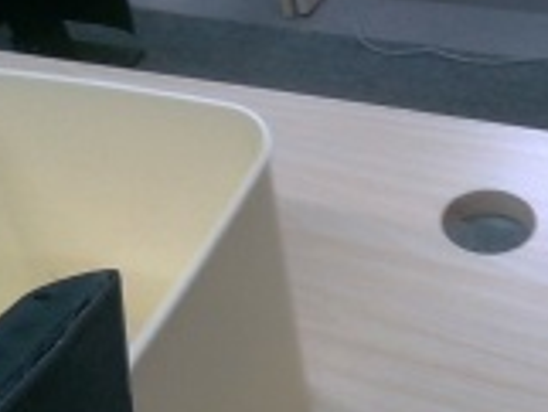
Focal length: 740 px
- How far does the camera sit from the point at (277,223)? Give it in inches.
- approx. 9.5 in
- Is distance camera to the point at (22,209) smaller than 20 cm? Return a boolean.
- false
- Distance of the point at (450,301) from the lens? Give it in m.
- approx. 0.353 m
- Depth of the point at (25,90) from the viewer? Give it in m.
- approx. 0.289 m
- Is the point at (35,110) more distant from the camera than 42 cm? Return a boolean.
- false
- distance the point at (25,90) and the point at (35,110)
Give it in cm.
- approx. 0.9 cm
